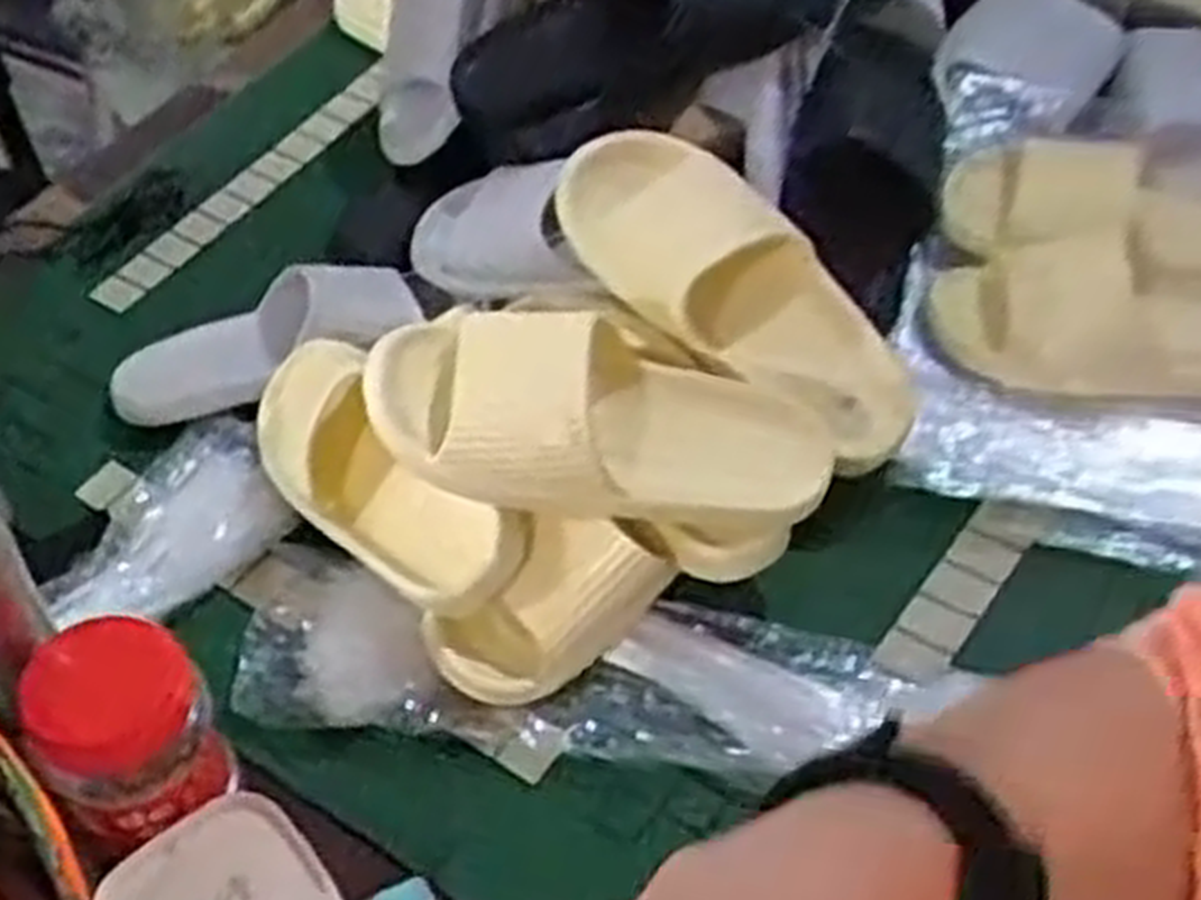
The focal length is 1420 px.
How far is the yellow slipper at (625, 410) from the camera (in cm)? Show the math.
Edge pixels: (365, 404), (832, 437)
Real span across the view: about 27.5 cm
Span in pixels = sqrt((832 - 365)^2 + (437 - 404)^2) = 468 px
Distance = focal length * real span / span in pixels = 1420 * 27.5 / 468 = 83.4 cm
